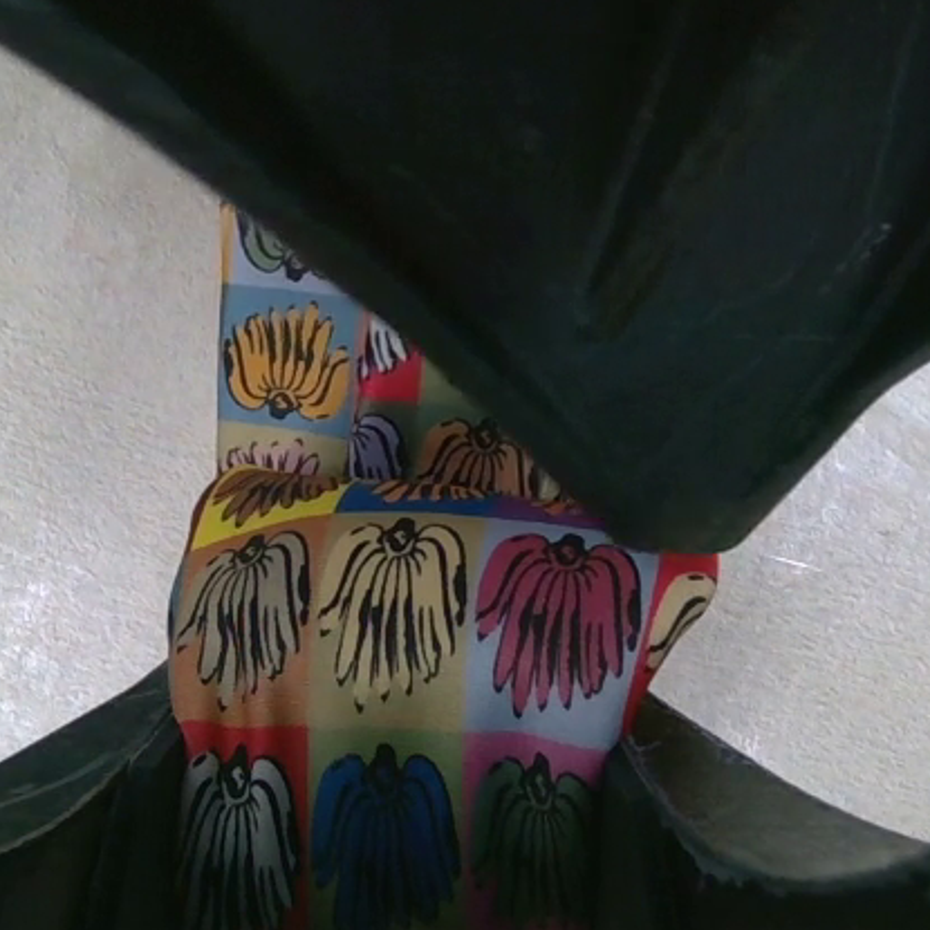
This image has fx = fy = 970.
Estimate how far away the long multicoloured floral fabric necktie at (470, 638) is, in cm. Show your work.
Physical span ≈ 5.3 cm
Edges: (172, 599), (659, 663)
Span in pixels = √((659 − 172)² + (663 − 599)²) = 491 px
Depth = focal length × physical span / span in pixels = 970 × 5.3 / 491 = 10.5 cm
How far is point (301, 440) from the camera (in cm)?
14.8
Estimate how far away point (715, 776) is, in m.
0.084
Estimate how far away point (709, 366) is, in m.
0.076
